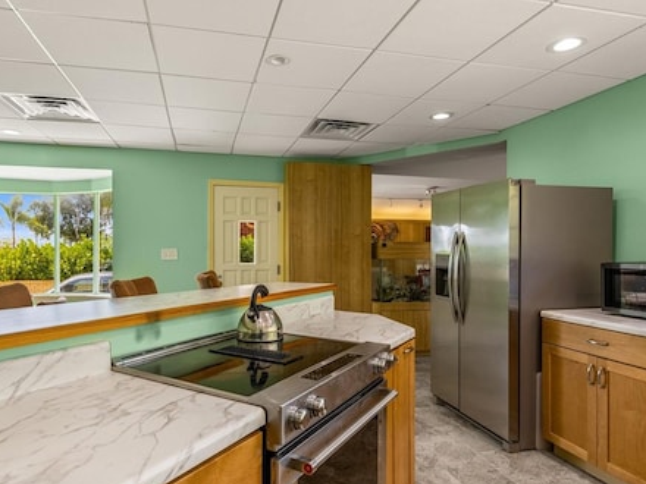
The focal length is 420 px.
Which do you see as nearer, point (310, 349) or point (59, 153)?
point (310, 349)

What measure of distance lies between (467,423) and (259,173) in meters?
3.53

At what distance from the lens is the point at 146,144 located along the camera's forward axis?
4.58 m

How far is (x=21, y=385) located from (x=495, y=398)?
276 centimetres

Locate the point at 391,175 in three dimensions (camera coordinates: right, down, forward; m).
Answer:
(0.90, -0.89, 5.75)

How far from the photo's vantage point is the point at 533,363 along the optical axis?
2.82m

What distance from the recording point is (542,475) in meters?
2.51

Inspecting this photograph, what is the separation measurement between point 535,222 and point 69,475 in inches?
111

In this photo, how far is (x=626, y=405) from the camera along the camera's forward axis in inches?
89.1

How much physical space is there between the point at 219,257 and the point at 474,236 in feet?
10.1

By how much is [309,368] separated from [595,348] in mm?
1921

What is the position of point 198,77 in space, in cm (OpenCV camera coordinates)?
(-82, -107, 272)

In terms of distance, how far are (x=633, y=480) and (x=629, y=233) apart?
1.55 meters

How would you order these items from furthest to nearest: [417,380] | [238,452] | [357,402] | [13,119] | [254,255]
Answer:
[254,255], [417,380], [13,119], [357,402], [238,452]

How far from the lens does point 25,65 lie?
246cm

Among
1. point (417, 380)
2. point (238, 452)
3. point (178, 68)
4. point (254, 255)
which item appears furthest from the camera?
point (254, 255)

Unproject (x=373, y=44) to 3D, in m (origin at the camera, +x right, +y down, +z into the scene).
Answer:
(0.27, -1.08, 2.35)

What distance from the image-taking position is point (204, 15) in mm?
1993

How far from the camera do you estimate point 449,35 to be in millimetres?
2274

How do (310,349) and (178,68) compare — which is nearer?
(310,349)

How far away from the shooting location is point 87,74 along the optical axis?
103 inches

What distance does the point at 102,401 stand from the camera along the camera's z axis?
1052 millimetres

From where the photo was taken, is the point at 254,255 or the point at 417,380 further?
the point at 254,255
